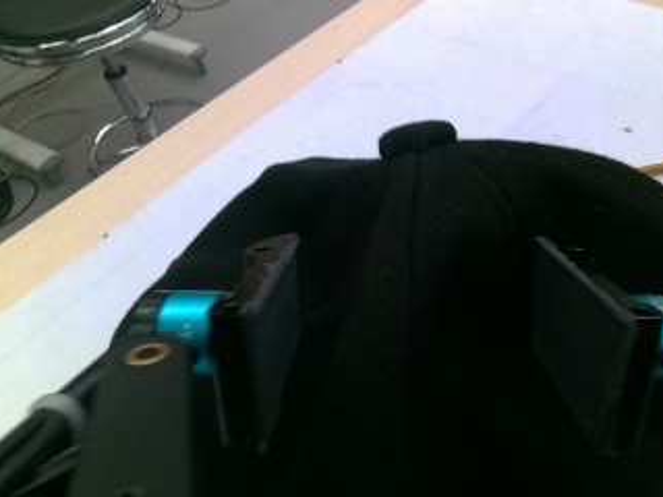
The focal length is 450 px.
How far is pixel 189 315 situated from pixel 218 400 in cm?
1.5

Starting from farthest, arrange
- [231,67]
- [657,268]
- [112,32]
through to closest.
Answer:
[231,67] → [112,32] → [657,268]

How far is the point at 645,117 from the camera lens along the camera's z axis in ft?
0.855

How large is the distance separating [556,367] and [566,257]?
2.3 centimetres

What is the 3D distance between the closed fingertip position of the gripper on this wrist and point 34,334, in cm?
20.3

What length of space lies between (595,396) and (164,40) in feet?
5.761

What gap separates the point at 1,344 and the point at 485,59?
1.106ft

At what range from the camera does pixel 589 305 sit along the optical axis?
3.05 inches

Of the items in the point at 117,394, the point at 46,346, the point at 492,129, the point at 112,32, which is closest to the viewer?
the point at 117,394

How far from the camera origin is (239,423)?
7.6cm

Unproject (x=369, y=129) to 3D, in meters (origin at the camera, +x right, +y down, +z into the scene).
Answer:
(0.025, -0.076, 0.285)

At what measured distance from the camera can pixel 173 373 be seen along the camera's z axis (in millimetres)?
63

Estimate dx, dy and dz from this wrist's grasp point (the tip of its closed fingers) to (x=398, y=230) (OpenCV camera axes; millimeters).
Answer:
(-4, -12, -9)

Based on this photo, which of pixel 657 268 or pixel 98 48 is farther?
pixel 98 48

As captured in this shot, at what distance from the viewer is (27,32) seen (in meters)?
0.782

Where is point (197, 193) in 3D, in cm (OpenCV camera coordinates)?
(-7.8, -3.2, 27.2)

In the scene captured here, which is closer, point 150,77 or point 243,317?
point 243,317

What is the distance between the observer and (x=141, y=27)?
32.64 inches

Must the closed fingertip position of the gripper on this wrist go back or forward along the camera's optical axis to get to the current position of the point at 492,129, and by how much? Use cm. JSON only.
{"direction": "forward", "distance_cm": 15.9}

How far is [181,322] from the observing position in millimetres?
79

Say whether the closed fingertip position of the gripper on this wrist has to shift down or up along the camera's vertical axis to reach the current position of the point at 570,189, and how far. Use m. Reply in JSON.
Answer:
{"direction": "up", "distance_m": 0.023}

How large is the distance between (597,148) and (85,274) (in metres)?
0.294

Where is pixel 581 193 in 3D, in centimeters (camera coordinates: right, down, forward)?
(6.7, -1.5, 11.4)

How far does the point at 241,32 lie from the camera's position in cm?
166.9

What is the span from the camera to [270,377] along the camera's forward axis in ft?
0.272

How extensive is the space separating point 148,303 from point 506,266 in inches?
3.20

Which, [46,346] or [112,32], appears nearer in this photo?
[46,346]
